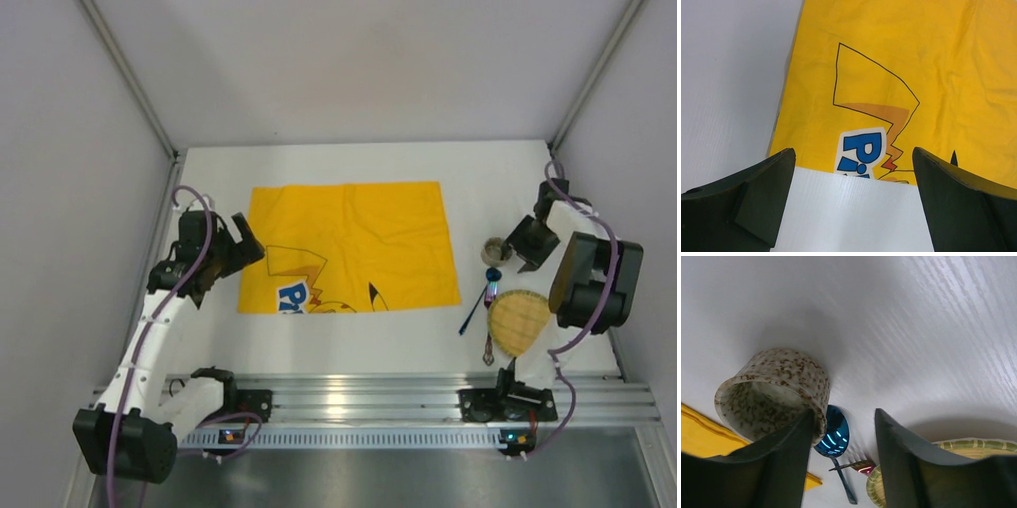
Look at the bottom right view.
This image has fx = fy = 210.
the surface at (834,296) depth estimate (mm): 116
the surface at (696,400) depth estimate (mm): 185
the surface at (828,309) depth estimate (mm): 121
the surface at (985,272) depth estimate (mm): 102
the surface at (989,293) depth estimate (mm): 107
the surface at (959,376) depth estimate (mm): 143
